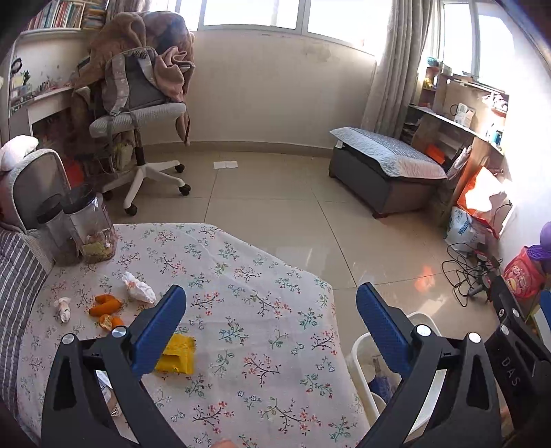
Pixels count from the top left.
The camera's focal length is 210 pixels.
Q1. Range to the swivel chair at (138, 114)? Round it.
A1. Around 66 cm

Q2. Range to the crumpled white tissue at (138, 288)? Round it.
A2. Around 31 cm

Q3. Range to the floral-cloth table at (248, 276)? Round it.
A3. Around 41 cm

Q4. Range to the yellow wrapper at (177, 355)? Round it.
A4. Around 24 cm

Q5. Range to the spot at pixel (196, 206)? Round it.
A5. Around 101 cm

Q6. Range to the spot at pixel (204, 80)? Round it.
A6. Around 128 cm

